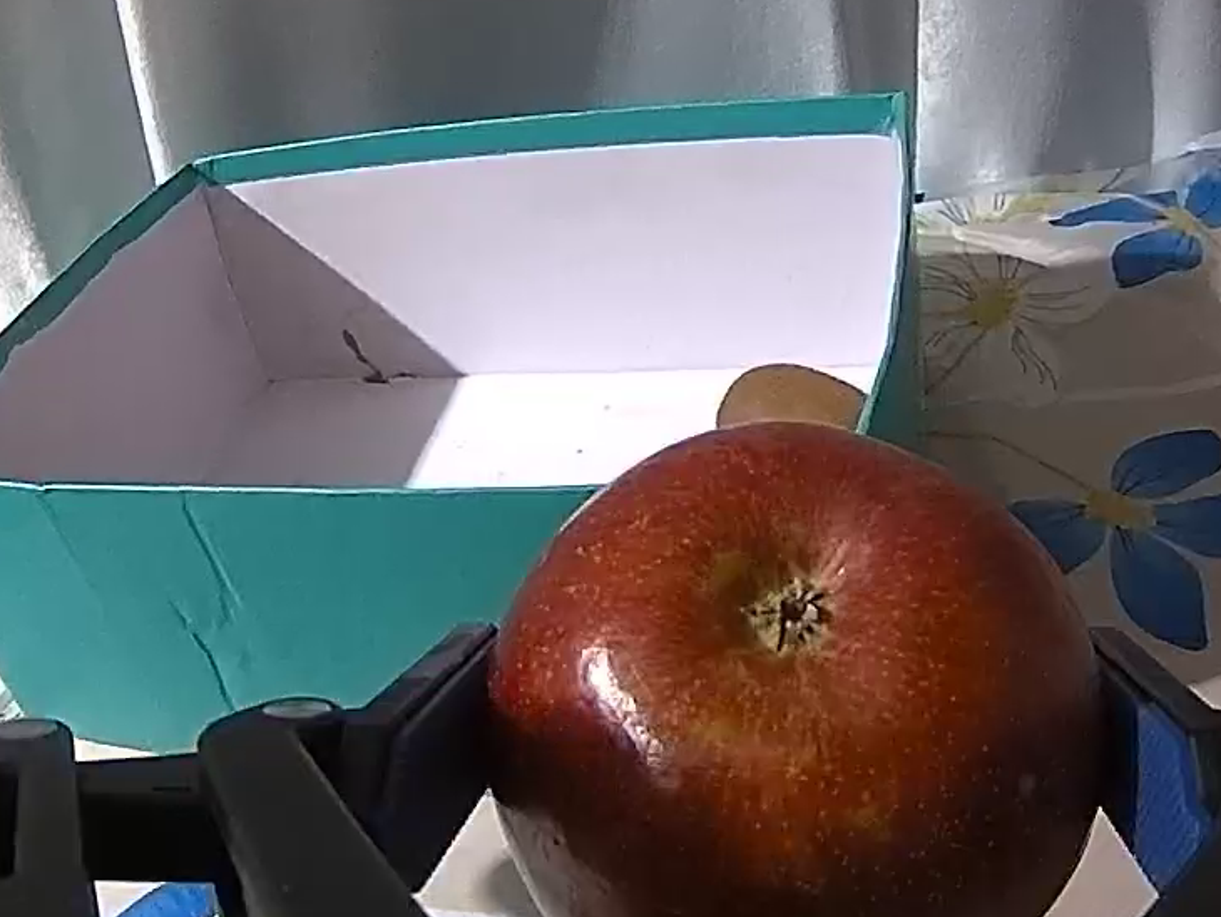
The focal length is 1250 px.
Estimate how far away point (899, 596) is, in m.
0.109
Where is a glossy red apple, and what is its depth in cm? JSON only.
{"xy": [795, 705], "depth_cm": 10.3}
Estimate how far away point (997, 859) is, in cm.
10.4
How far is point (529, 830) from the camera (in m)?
0.111
